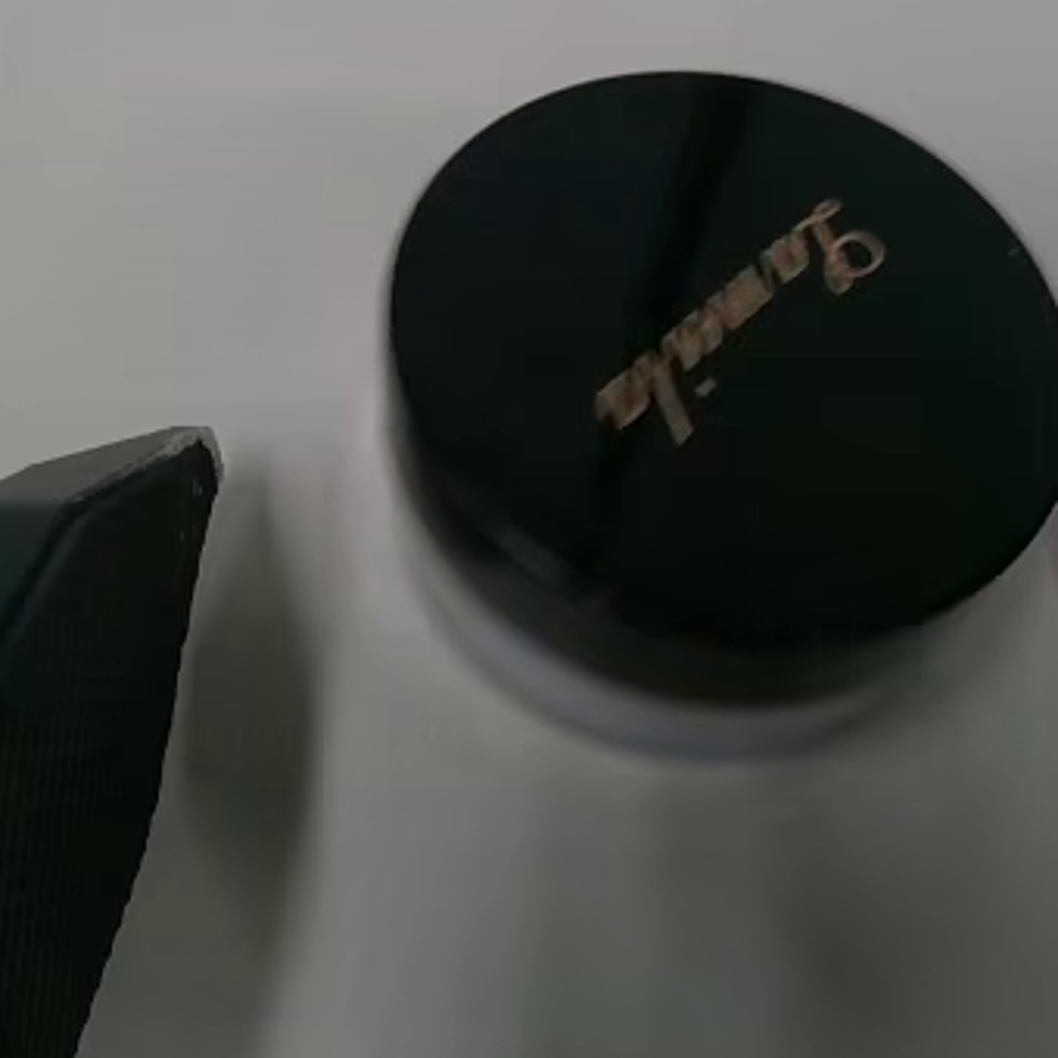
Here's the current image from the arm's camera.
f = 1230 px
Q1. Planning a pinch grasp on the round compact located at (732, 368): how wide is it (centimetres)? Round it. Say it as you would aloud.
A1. Five centimetres

